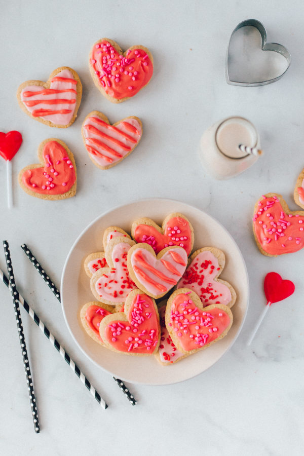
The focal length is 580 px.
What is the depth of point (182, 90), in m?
0.600
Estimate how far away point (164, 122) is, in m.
0.601
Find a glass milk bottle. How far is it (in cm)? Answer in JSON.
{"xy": [228, 147], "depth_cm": 55.3}
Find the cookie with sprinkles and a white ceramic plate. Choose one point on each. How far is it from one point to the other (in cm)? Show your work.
Cookie with sprinkles: pixel (114, 273), depth ≈ 56.7 cm
White ceramic plate: pixel (83, 293), depth ≈ 58.0 cm
Difference across the image ≈ 3.7 cm
Depth difference = 58.0 - 56.7 = 1.3 cm
Distance = √(difference across the image² + depth difference²) = √(3.7² + 1.3²) = 3.9 cm
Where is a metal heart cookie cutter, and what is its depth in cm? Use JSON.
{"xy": [253, 58], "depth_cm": 59.7}
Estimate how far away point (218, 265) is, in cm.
57.7
